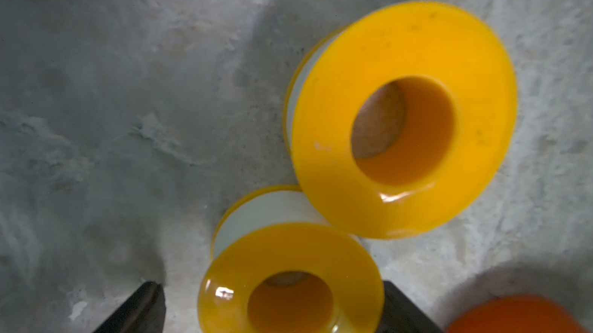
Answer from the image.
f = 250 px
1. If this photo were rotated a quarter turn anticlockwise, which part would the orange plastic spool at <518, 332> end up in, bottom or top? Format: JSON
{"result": "top"}
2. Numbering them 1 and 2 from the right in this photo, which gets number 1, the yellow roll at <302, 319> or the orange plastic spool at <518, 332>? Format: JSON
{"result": "the orange plastic spool"}
